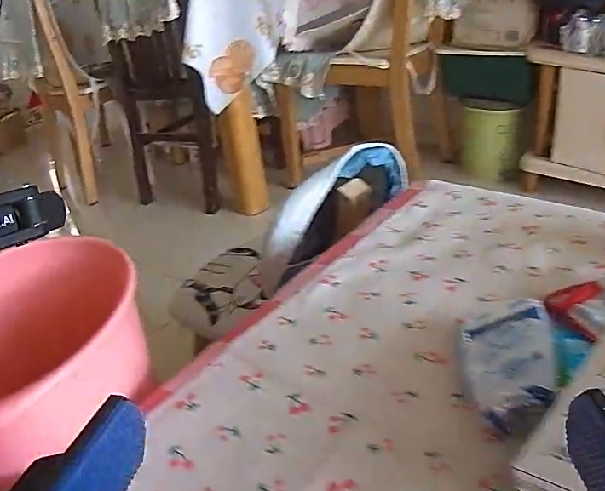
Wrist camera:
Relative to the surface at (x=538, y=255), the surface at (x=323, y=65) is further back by 1.03 m.
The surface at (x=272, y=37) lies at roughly 1.33 m from the camera.
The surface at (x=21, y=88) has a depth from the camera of 3.25 m.
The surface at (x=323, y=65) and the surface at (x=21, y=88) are 2.83 m apart.
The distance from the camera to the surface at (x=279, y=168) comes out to 1.81 m.
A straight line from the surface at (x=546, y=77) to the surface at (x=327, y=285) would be 1.22 m long.
